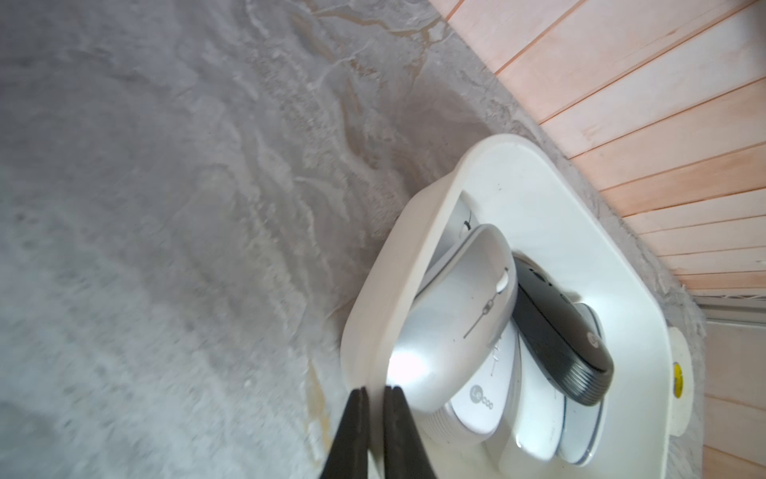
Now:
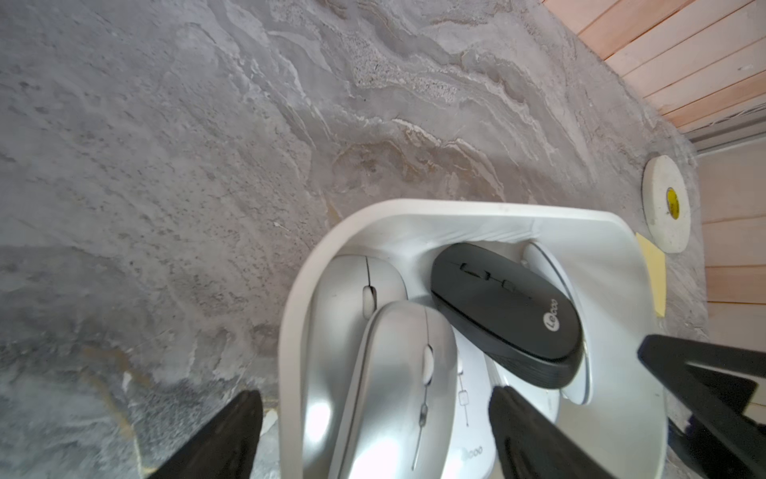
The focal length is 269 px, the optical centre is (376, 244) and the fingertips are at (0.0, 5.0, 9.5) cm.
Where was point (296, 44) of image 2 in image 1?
[319, 191]
